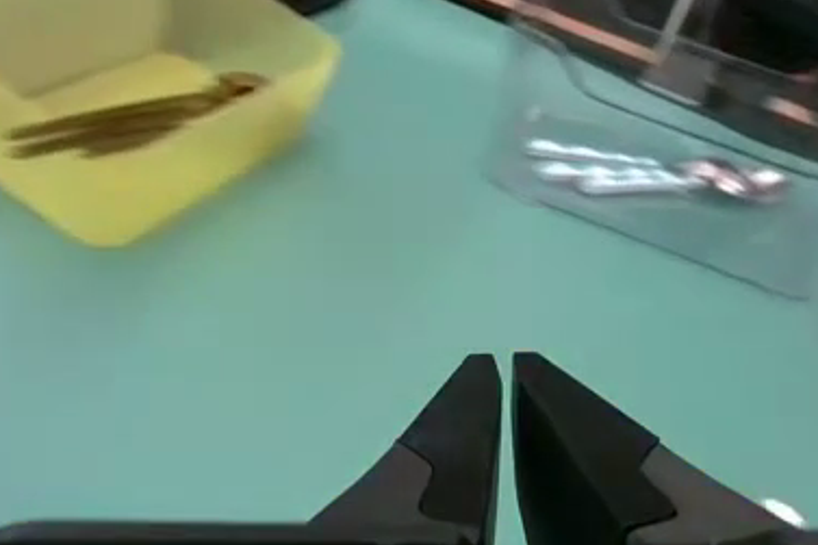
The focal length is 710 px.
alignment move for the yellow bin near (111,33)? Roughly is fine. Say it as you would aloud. twenty centimetres left, then four centimetres up
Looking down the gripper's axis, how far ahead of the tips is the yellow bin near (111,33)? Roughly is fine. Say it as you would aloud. thirty-four centimetres
